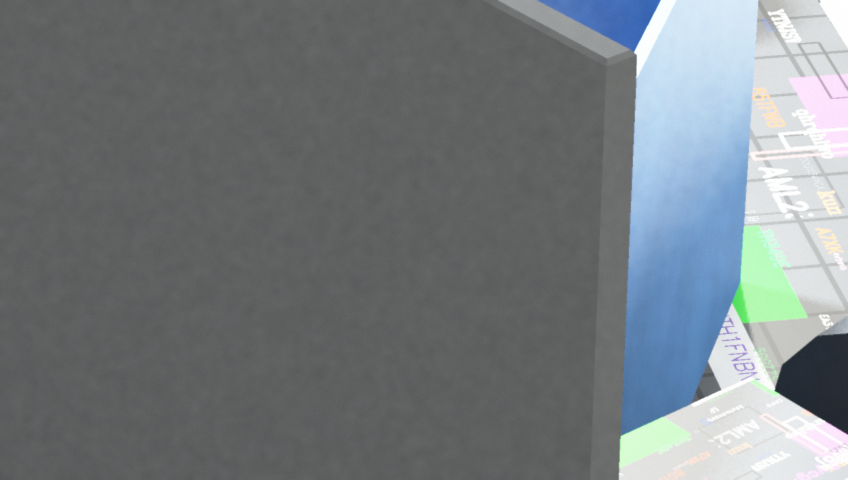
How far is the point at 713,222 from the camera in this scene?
146.0 cm

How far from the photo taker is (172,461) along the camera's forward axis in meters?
0.855

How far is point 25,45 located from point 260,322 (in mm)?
98

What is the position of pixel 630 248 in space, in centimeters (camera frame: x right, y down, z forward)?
(7.4, 0.3, 128.2)

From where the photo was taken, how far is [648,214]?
1.308m

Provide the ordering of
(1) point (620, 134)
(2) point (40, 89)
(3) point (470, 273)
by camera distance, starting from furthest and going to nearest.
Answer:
(2) point (40, 89), (3) point (470, 273), (1) point (620, 134)

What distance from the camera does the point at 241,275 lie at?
0.803 m

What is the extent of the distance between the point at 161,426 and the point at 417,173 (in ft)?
0.480

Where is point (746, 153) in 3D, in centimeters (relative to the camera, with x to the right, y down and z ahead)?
(13.8, -3.7, 152.1)

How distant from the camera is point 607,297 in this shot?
701 mm

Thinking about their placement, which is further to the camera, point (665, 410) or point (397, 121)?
point (665, 410)

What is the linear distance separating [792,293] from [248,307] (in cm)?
77.1

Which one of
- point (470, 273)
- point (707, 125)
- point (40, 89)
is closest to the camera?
point (470, 273)

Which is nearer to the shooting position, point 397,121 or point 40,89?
point 397,121

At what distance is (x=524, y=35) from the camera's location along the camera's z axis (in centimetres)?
69.1

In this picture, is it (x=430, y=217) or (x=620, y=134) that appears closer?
(x=620, y=134)

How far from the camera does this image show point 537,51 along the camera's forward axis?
0.690 metres

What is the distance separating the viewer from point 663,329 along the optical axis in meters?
1.378

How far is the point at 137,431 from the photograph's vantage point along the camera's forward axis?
86.4 cm

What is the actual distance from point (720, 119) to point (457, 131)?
729 mm

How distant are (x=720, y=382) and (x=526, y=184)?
2.591 ft

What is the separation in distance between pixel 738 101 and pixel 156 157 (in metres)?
0.690

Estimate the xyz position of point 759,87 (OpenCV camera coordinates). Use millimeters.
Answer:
(162, -74, 1719)
